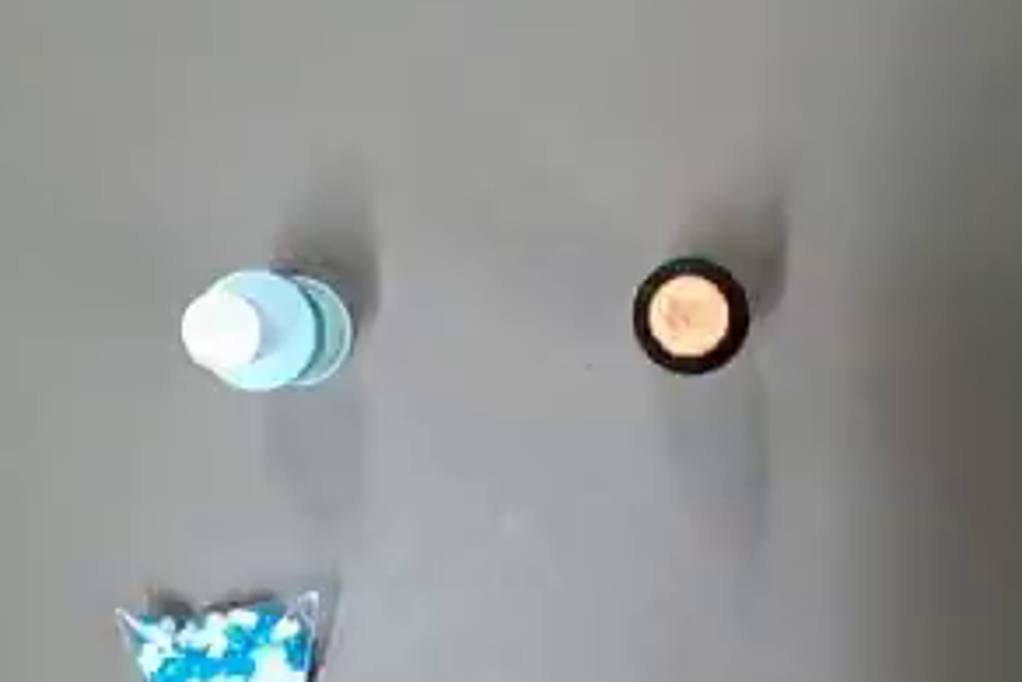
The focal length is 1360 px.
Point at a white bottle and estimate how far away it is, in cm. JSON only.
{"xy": [274, 330], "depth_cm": 51.2}
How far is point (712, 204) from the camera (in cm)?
58.2
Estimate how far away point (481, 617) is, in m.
0.606
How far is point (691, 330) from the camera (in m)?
0.492
